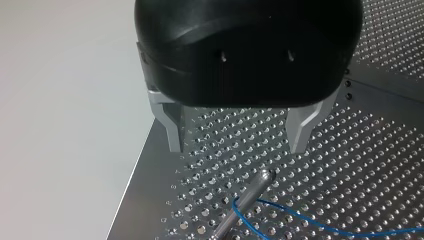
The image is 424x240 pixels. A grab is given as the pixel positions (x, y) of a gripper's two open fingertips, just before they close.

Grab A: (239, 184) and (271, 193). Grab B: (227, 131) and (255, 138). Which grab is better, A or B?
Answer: A

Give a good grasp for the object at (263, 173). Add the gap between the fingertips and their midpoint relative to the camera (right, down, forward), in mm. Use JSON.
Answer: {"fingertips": [[233, 191], [276, 198]], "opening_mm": 34, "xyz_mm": [30, 50, 232]}

